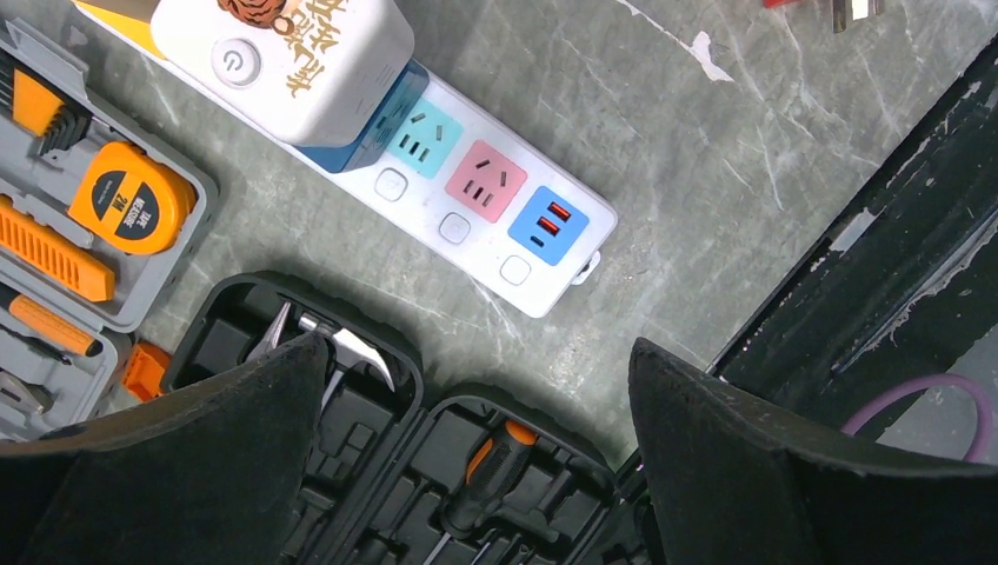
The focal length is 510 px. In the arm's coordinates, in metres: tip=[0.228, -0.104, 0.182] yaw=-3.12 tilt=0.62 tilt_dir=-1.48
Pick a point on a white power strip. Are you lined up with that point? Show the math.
White power strip: at (463, 185)
Where the gripper would land if lowered straight down: (500, 248)
Gap right in the image ≈ -0.020 m
Gap up in the image ≈ 0.034 m
Image right, in the arm's axes = (cos(yaw), sin(yaw)) = (cos(-3.12), sin(-3.12)) = (-1.000, -0.022)
Image up, in the arm's axes = (-sin(yaw), cos(yaw)) = (0.022, -1.000)
Move = gap right × image right + gap up × image up = -0.020 × (-1.000, -0.022) + 0.034 × (0.022, -1.000) = (0.021, -0.034) m
Target = tip + move = (0.228, -0.104) + (0.021, -0.034) = (0.249, -0.138) m
Distance to move = √(0.021² + (-0.034)²) = 0.040 m
Lined up (within 0.02 m)? 0.040 ≥ 0.02, so no
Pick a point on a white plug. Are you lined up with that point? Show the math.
White plug: at (306, 81)
Where the gripper would land if lowered straight down: (500, 248)
Gap right in the image ≈ -0.053 m
Gap up in the image ≈ 0.075 m
Image right, in the arm's axes = (cos(yaw), sin(yaw)) = (cos(-3.12), sin(-3.12)) = (-1.000, -0.022)
Image up, in the arm's axes = (-sin(yaw), cos(yaw)) = (0.022, -1.000)
Move = gap right × image right + gap up × image up = -0.053 × (-1.000, -0.022) + 0.075 × (0.022, -1.000) = (0.055, -0.074) m
Target = tip + move = (0.228, -0.104) + (0.055, -0.074) = (0.283, -0.178) m
Distance to move = √(0.055² + (-0.074)²) = 0.092 m
Lined up (within 0.02 m)? 0.092 ≥ 0.02, so no
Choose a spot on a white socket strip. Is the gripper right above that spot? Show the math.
White socket strip: at (410, 199)
Where the gripper would land if lowered straight down: (500, 248)
Gap right in the image ≈ -0.049 m
Gap up in the image ≈ 0.027 m
Image right, in the arm's axes = (cos(yaw), sin(yaw)) = (cos(-3.12), sin(-3.12)) = (-1.000, -0.022)
Image up, in the arm's axes = (-sin(yaw), cos(yaw)) = (0.022, -1.000)
Move = gap right × image right + gap up × image up = -0.049 × (-1.000, -0.022) + 0.027 × (0.022, -1.000) = (0.050, -0.026) m
Target = tip + move = (0.228, -0.104) + (0.050, -0.026) = (0.278, -0.130) m
Distance to move = √(0.050² + (-0.026)²) = 0.056 m
Lined up (within 0.02 m)? 0.056 ≥ 0.02, so no
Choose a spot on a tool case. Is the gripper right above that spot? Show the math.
Tool case: at (42, 159)
Where the gripper would land if lowered straight down: (500, 248)
Gap right in the image ≈ -0.274 m
Gap up in the image ≈ 0.047 m
Image right, in the arm's axes = (cos(yaw), sin(yaw)) = (cos(-3.12), sin(-3.12)) = (-1.000, -0.022)
Image up, in the arm's axes = (-sin(yaw), cos(yaw)) = (0.022, -1.000)
Move = gap right × image right + gap up × image up = -0.274 × (-1.000, -0.022) + 0.047 × (0.022, -1.000) = (0.275, -0.041) m
Target = tip + move = (0.228, -0.104) + (0.275, -0.041) = (0.503, -0.145) m
Distance to move = √(0.275² + (-0.041)²) = 0.278 m
Lined up (within 0.02 m)? 0.278 ≥ 0.02, so no
